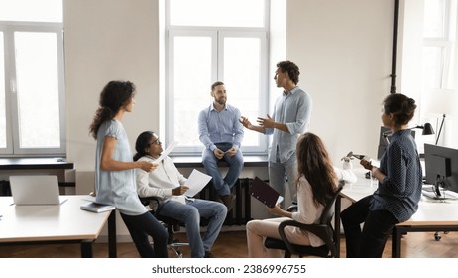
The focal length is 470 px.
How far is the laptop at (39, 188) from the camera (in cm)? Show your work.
Opposite edges: (10, 190), (59, 190)
True size ≈ 31.3 cm
Size in pixels = 59 - 10 = 49 px
Distance from the camera = focal length × true size / size in pixels = 470 × 31.3 / 49 = 300.2 cm
